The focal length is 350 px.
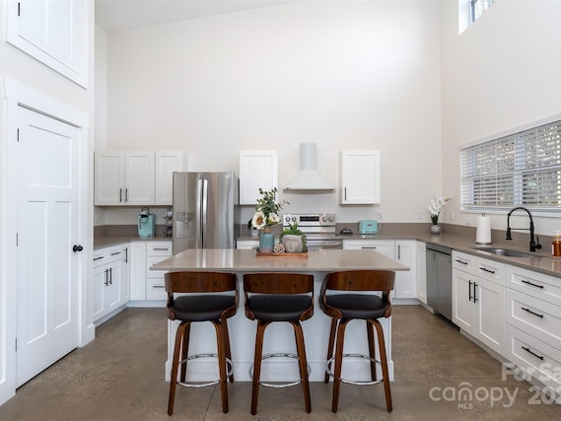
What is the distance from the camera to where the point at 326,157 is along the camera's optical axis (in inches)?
203

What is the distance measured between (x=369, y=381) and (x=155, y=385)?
5.19ft

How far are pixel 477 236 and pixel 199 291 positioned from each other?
305cm

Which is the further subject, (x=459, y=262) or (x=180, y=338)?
(x=459, y=262)

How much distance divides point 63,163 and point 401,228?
169 inches

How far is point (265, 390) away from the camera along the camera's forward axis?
8.11 feet

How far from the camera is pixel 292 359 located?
2571 mm

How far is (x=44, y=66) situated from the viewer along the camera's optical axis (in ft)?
9.22

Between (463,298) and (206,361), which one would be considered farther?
(463,298)

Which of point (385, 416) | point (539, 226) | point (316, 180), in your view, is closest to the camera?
point (385, 416)

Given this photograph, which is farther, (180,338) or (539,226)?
(539,226)

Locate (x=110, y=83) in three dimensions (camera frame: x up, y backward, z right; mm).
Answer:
(1903, -5241, -2534)

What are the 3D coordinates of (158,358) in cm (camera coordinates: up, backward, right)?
(-130, -306, -107)

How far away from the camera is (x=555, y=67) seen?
293 centimetres

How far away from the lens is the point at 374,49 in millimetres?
5142

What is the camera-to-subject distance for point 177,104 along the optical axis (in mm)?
5219

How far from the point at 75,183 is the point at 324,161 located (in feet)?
10.6

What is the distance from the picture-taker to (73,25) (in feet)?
10.5

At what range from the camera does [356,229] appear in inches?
203

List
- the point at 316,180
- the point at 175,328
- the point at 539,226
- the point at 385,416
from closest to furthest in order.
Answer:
1. the point at 385,416
2. the point at 175,328
3. the point at 539,226
4. the point at 316,180

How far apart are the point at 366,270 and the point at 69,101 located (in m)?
2.93

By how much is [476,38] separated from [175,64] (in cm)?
410

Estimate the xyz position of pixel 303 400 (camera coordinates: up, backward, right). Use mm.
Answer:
(-1283, -2331, 155)
